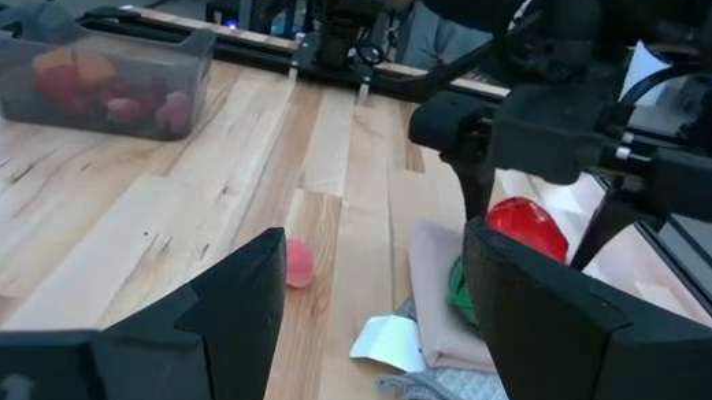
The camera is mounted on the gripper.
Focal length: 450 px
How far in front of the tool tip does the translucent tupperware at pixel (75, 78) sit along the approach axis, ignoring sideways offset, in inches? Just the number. 11.8
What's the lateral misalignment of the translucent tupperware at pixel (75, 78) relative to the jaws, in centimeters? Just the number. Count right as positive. -24.1
